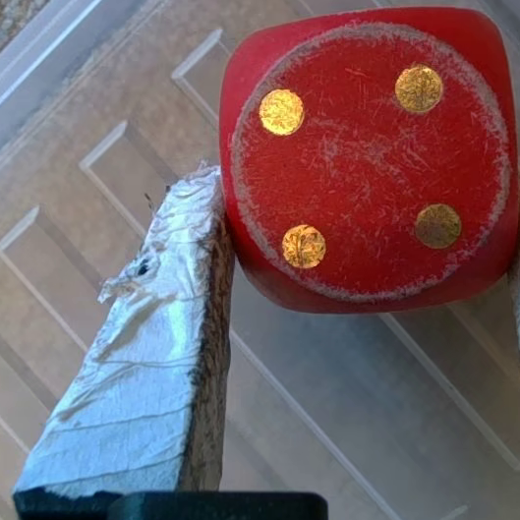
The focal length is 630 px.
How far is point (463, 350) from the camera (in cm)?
15.9
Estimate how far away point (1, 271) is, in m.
0.170
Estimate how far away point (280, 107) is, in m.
0.112
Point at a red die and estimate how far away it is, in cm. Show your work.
Pixel: (367, 156)
Opposite edges: (358, 10), (381, 311)
Size in the image = sqrt((381 - 358)^2 + (311 - 10)^2) = 302 px
True size ≈ 5.5 cm
Distance from the camera = focal length * true size / size in the image = 630 * 5.5 / 302 = 11.5 cm
